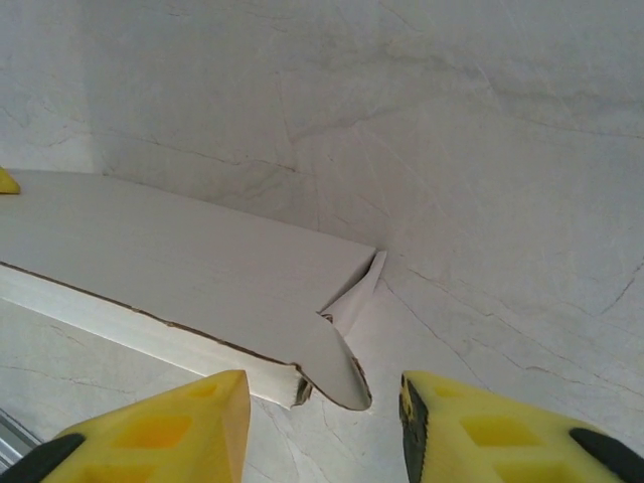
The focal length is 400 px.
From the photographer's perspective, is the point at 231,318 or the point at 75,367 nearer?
the point at 231,318

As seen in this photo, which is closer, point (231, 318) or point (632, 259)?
point (231, 318)

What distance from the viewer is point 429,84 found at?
0.695 feet

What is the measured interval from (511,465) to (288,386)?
0.065m

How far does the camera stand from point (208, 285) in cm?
13.3

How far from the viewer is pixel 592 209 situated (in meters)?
0.198

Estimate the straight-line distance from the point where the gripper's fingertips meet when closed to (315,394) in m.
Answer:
0.164

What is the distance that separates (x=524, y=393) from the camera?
0.703ft

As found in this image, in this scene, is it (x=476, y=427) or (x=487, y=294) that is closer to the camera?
(x=476, y=427)

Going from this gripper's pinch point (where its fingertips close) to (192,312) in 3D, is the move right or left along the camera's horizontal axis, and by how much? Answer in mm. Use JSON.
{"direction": "left", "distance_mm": 38}

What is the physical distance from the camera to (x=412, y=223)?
221 millimetres

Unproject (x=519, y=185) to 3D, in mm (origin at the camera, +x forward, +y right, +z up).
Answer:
(205, 106, 30)

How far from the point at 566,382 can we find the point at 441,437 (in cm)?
18.8

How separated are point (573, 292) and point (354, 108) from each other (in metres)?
0.152

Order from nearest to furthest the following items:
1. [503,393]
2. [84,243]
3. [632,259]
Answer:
[84,243] → [632,259] → [503,393]

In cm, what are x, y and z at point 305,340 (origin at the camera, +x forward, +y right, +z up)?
(11.5, -0.3, -2.9)

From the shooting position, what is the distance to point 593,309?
202mm

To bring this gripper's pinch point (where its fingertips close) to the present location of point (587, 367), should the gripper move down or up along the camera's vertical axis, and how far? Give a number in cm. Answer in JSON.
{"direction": "down", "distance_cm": 3.0}

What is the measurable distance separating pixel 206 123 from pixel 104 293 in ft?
0.524

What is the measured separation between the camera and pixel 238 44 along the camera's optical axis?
23.7 centimetres

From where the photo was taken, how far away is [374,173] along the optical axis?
224mm

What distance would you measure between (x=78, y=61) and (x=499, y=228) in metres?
0.291

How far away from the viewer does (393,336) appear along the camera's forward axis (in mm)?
230

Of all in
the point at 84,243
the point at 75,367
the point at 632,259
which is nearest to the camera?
the point at 84,243

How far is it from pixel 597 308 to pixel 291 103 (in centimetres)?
19.9

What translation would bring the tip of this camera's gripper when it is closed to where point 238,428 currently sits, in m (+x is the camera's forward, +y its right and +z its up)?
(-0.008, -0.018, -0.005)

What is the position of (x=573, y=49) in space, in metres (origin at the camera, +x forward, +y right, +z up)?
(0.193, 0.126, 0.095)
